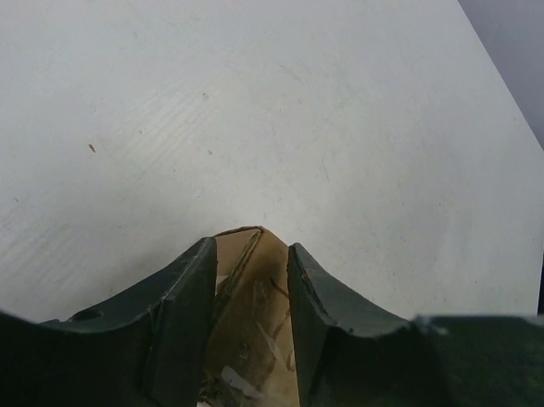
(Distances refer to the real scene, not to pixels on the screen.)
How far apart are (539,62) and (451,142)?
318 millimetres

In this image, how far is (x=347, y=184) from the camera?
0.303 metres

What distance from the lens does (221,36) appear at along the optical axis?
25.5 centimetres

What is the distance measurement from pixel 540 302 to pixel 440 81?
0.330 meters

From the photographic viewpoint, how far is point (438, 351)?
0.103ft

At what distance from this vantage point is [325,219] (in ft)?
0.915

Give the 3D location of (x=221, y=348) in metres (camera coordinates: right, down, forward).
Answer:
(-0.018, 0.052, 0.129)

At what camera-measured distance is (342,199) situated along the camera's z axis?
0.970 feet

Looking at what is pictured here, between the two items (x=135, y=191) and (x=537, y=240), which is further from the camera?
(x=537, y=240)

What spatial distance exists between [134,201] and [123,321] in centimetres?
13.8

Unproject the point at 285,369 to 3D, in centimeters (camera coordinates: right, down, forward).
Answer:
(0.5, 6.6, 14.3)

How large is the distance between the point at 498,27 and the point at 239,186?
59.1cm

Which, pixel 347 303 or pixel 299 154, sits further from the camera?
pixel 299 154

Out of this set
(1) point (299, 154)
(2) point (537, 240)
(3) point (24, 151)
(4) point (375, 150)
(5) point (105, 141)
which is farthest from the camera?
(2) point (537, 240)

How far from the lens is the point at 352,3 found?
0.368 metres

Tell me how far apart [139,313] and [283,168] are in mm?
200

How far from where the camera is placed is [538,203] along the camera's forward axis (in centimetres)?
57.6

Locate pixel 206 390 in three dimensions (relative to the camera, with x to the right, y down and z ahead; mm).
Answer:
(-22, 64, 122)

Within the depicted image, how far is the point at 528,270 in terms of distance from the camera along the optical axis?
0.494 metres

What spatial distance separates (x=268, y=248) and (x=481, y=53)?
58.2cm

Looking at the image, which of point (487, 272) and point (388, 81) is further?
point (487, 272)

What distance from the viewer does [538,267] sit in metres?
0.518

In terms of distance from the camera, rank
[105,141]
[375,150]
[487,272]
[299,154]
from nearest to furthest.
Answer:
[105,141] < [299,154] < [375,150] < [487,272]
